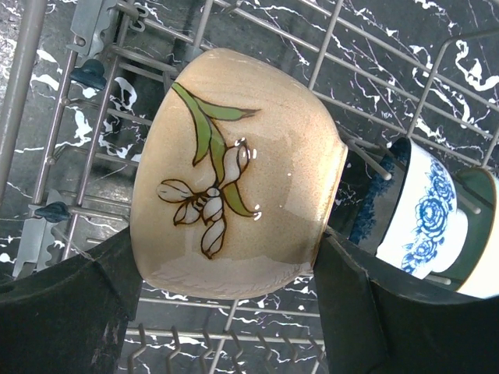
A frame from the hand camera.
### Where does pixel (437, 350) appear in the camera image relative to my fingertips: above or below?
In the camera image, pixel (437, 350) is below the fingertips.

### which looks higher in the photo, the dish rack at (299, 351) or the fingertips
In the photo, the fingertips appear higher than the dish rack at (299, 351).

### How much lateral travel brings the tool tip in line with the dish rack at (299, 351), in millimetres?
Approximately 64 millimetres right.

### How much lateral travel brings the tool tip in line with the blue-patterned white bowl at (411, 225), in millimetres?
Approximately 102 millimetres right.

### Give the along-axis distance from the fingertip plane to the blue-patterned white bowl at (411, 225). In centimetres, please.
2.5 centimetres along the approach axis.

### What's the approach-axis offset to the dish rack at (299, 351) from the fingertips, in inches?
The dish rack at (299, 351): 0.8 inches.

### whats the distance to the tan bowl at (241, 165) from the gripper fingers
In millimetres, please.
roughly 46 millimetres

